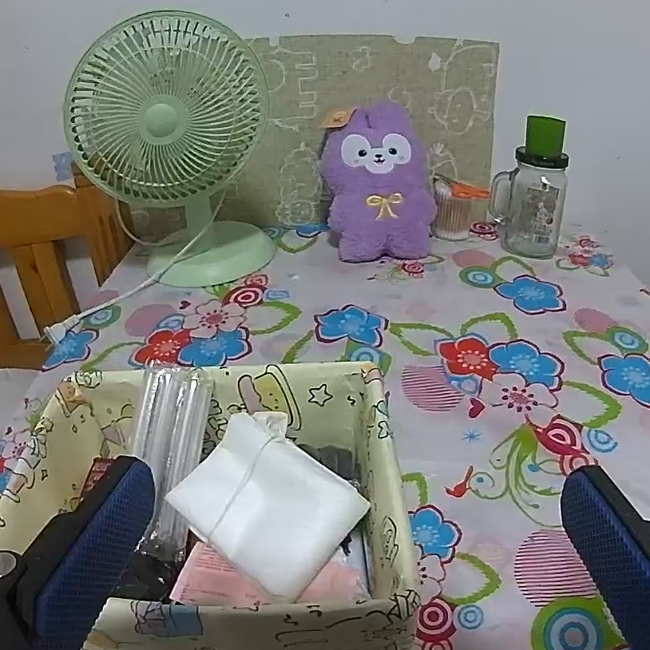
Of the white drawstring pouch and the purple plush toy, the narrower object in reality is the white drawstring pouch.
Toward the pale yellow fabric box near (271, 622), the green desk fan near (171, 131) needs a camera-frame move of 151 mm right, 299 mm down and 283 mm back.
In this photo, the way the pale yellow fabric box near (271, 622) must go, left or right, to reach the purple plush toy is right.
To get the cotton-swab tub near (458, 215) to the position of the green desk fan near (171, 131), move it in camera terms 328 mm left, 39 mm up and 231 mm back.
